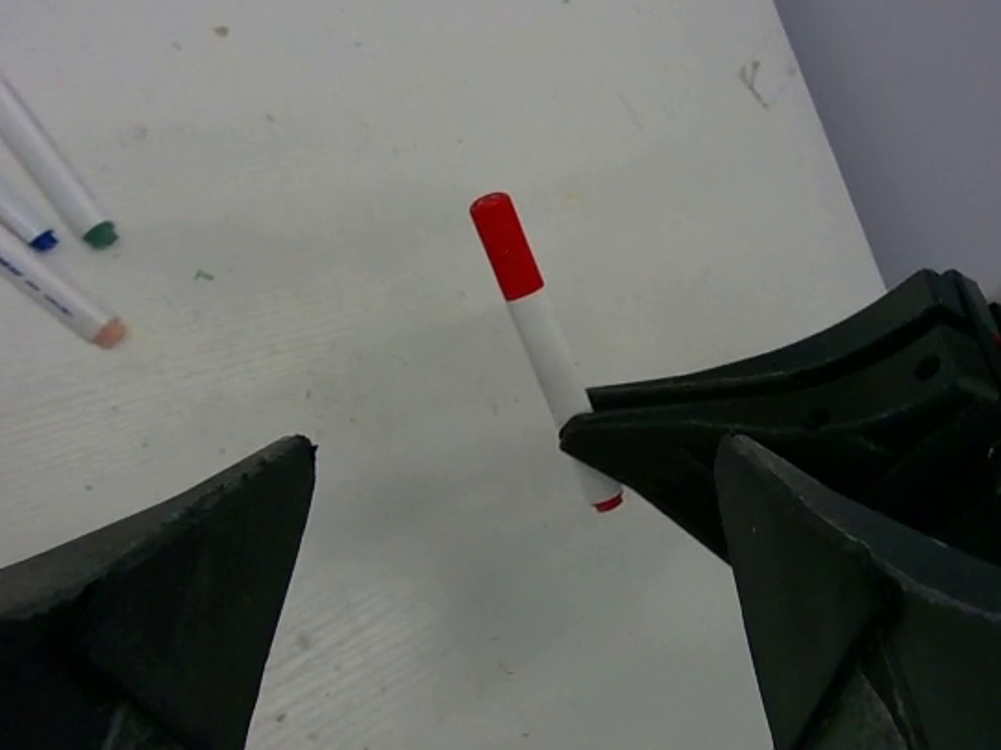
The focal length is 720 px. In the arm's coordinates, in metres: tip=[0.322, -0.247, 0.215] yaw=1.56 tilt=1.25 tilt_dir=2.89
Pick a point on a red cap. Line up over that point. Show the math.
Red cap: at (496, 217)
Spot straight below the gripper: (260, 514)
Error right in the picture ≈ 0.011 m
Error up in the picture ≈ 0.070 m
Picture right, in the arm's axes = (cos(yaw), sin(yaw)) = (cos(1.56), sin(1.56)) = (0.011, 1.000)
Picture up, in the arm's axes = (-sin(yaw), cos(yaw)) = (-1.000, 0.011)
Move = error right · picture right + error up · picture up = 0.011 · (0.011, 1.000) + 0.070 · (-1.000, 0.011) = (-0.070, 0.012) m
Target = tip + move = (0.322, -0.247) + (-0.070, 0.012) = (0.252, -0.235) m
Distance to move = √((-0.070)² + 0.012²) = 0.071 m
Lined up before the move (within 0.02 m)? 0.071 ≥ 0.02, so no
